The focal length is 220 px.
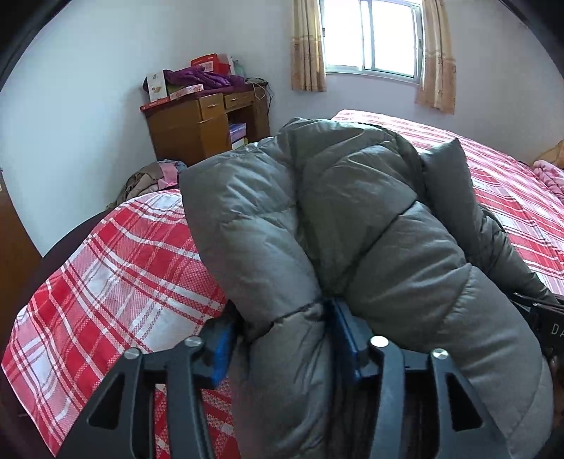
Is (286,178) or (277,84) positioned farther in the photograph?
(277,84)

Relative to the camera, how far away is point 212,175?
13.2cm

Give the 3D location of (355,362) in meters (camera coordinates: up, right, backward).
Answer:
(-0.043, 0.026, -0.067)

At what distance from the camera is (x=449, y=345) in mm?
71

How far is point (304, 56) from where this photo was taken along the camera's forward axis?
4.731 ft

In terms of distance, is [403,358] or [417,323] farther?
[417,323]

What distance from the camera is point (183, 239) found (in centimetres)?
23.0

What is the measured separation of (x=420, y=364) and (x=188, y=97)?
152.4cm

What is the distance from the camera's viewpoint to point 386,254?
0.348ft

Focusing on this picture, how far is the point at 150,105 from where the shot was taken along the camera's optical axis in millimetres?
1106

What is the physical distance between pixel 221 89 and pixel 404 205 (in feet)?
5.264

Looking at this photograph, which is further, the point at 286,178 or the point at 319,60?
the point at 319,60

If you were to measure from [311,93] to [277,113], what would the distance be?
0.428 meters

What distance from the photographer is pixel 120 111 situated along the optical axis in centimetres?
98.0

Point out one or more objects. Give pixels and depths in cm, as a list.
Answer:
- red plaid bed (116,269): 21.3 cm
- wooden desk (207,126): 122.7 cm
- grey puffer jacket (352,226): 12.0 cm

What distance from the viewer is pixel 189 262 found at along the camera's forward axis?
204 millimetres

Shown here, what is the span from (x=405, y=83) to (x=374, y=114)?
0.996m

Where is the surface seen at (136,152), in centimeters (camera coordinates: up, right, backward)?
(68.1, -110.1, -125.4)
